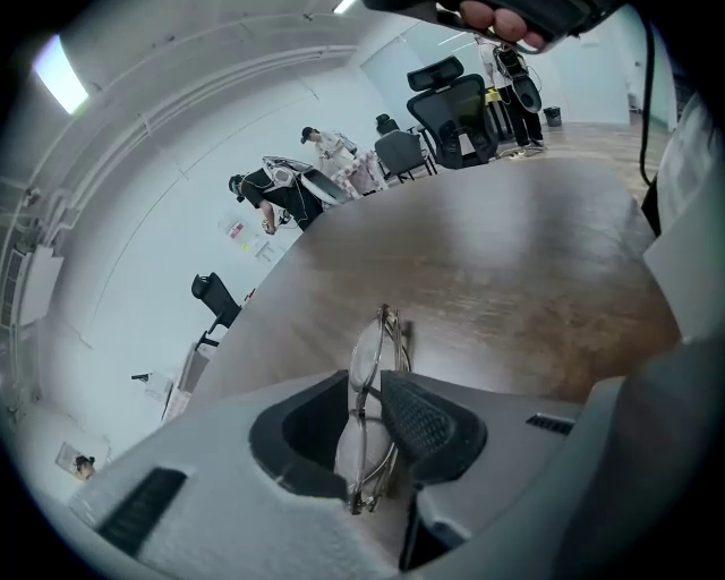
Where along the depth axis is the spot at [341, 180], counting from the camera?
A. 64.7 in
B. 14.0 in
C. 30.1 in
A
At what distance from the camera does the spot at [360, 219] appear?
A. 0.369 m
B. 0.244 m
A
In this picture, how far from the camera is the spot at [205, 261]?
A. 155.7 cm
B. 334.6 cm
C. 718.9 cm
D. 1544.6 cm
A
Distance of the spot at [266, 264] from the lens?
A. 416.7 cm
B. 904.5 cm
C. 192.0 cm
C
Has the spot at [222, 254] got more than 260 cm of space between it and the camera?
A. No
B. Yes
A
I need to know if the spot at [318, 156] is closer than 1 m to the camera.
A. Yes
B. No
B
